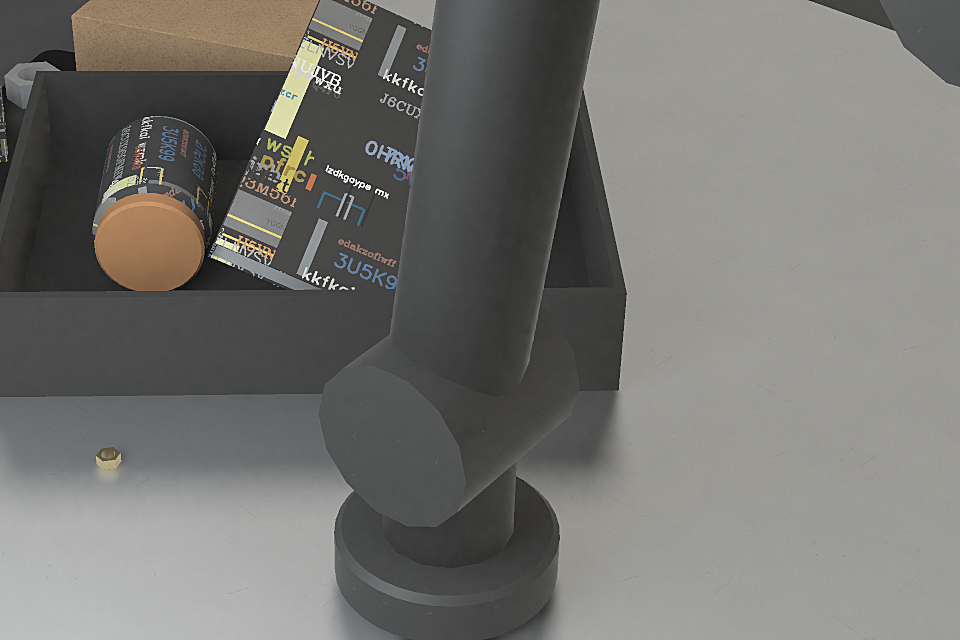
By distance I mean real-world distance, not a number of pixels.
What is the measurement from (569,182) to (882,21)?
1816 mm

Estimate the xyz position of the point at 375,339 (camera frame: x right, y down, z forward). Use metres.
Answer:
(-0.065, 0.012, 1.254)

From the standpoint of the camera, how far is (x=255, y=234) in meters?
1.288

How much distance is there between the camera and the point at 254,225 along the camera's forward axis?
4.231 ft

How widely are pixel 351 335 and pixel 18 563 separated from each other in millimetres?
251

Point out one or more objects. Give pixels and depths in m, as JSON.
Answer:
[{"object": "nut", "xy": [108, 458], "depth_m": 1.205}]

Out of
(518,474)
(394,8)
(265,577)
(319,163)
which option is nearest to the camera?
(265,577)

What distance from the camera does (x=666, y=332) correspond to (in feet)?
4.411

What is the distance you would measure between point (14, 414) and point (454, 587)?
1.105ft

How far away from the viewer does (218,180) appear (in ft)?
4.876

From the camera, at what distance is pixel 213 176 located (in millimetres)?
1396

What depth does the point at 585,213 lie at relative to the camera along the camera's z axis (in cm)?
140.4

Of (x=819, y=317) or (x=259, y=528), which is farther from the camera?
(x=819, y=317)

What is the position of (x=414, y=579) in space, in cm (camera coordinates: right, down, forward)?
(-3.5, 14.0, 108.1)

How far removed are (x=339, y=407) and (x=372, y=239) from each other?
28.2cm

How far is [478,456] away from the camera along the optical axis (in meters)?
1.018

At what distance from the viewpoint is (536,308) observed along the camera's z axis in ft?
3.337

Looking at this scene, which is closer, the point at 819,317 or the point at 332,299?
the point at 332,299
